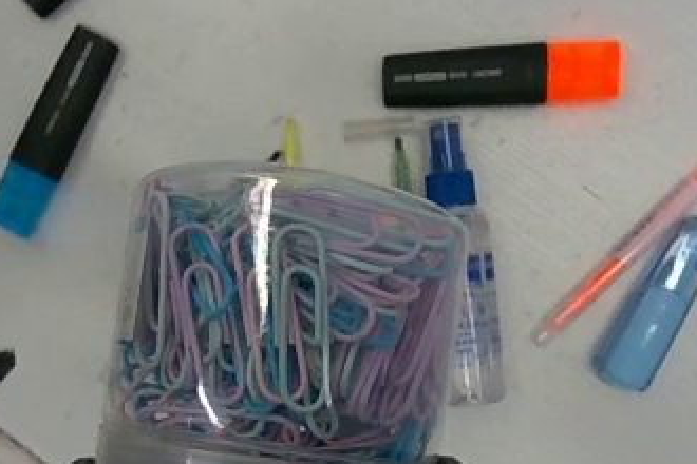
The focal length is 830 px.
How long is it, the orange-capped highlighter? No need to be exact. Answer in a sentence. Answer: It comes to about 104 mm.
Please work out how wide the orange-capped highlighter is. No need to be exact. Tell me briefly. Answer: Somewhere near 25 mm.
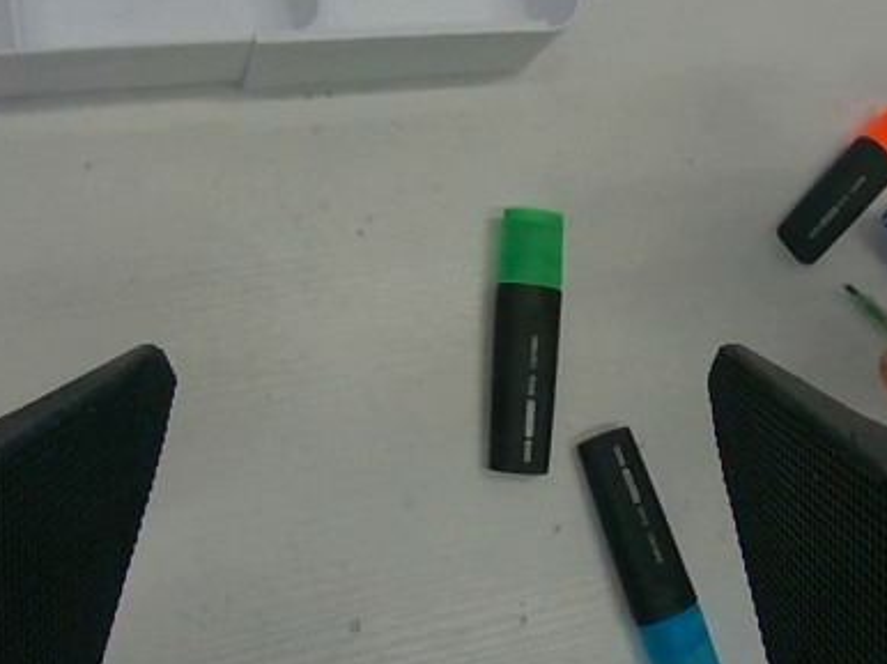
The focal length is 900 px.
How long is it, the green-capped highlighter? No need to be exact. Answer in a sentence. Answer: It comes to about 103 mm.
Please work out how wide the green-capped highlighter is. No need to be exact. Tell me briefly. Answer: Somewhere near 25 mm.
